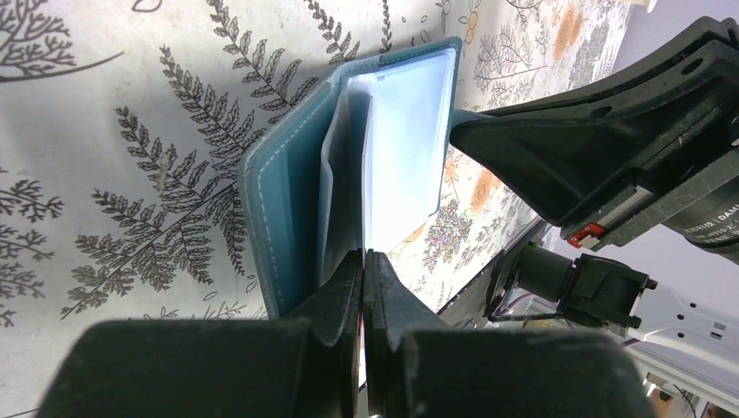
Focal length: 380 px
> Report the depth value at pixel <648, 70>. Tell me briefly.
Depth: 16.6 centimetres.
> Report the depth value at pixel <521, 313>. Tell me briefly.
Depth: 56.6 centimetres.
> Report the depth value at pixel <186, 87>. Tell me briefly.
Depth: 9.8 centimetres.
